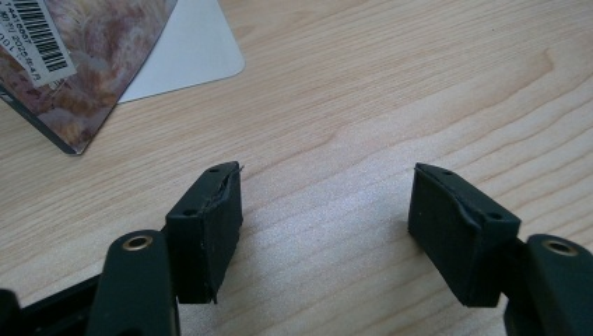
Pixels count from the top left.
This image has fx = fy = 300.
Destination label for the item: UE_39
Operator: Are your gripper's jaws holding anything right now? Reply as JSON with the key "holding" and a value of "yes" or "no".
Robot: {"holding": "no"}
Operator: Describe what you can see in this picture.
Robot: Two black gripper fingers are open above a light wood-grain surface, with a book-like item bearing a barcode sticker and a white sheet or card at the upper left.
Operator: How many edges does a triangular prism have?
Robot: A triangular prism has nine edges.
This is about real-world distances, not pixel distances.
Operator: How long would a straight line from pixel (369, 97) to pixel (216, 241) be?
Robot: 4.0 inches
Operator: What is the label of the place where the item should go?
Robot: The item should go to UE_39.
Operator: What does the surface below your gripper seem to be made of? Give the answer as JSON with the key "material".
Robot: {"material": "wood or wood-effect laminate"}
